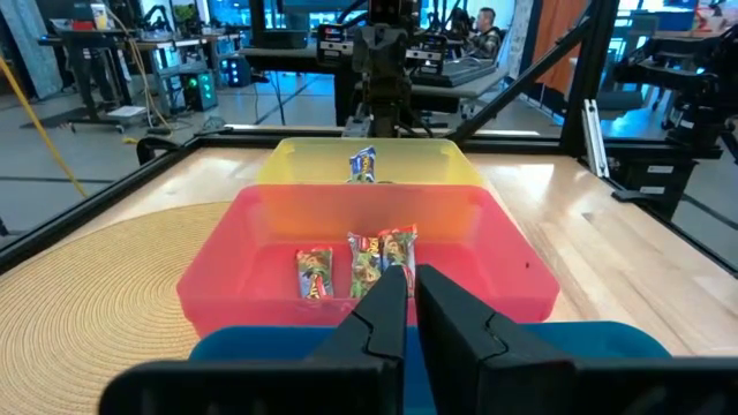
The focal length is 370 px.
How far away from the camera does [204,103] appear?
4186 mm

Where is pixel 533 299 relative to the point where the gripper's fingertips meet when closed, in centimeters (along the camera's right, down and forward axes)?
(9.5, 3.8, 13.4)

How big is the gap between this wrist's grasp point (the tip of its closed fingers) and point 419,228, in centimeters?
31.9

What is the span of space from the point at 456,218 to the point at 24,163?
3.925 metres

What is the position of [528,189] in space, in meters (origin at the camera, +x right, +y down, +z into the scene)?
(0.244, -0.034, 0.580)

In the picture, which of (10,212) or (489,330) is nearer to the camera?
(489,330)

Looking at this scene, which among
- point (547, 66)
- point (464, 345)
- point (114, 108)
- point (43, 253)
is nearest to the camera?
point (464, 345)

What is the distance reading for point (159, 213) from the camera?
0.495 metres

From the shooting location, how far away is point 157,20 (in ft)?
12.819

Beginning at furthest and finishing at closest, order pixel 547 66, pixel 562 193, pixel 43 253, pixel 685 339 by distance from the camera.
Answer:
1. pixel 547 66
2. pixel 562 193
3. pixel 43 253
4. pixel 685 339

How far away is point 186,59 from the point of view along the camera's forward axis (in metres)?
4.122

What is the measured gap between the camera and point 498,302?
244 millimetres

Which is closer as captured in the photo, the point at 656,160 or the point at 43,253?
the point at 43,253

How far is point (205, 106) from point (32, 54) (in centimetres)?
179.1

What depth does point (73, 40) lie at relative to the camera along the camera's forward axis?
3.448 meters

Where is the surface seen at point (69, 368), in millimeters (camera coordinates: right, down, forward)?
(-225, 117, 274)

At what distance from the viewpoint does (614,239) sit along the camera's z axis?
1.466 ft

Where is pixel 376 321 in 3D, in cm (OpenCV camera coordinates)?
(0.1, 2.1, 7.1)

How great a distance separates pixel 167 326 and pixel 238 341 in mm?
139

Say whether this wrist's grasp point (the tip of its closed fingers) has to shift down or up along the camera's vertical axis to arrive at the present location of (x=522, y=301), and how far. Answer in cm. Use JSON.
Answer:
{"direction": "down", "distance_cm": 4.0}

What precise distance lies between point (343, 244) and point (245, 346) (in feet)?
0.727

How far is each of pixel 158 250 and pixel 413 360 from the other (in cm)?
33.1

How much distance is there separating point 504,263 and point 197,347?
260 mm

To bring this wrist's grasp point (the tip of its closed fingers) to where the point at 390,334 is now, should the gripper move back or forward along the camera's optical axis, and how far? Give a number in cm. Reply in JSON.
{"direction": "back", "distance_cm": 4.4}

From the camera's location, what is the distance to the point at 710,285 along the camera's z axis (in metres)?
0.369

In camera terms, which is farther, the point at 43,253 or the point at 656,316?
the point at 43,253

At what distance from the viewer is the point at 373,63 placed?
0.510 meters
